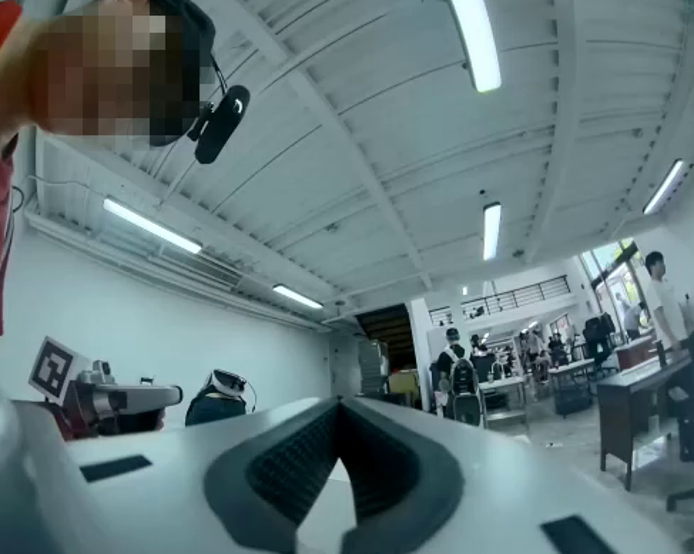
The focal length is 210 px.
[request] Does the spot at 386,153 appear deeper in the image than the spot at 184,378?
[reply] No
[request] Give the range difference of the spot at 244,368 relative to the spot at 203,362.
[reply] 64 centimeters
[request] The spot at 459,232: how much farther than the spot at 508,144?
[reply] 127 centimeters
[request] I'd like the distance from the camera to the spot at 171,362.
[reply] 260 centimeters
[request] Estimate the true distance between the spot at 459,232 and the spot at 203,362.
[reply] 457 centimeters
[request] Kindly provide the distance between the spot at 244,368 and the spot at 171,362.
[reply] 138 centimeters
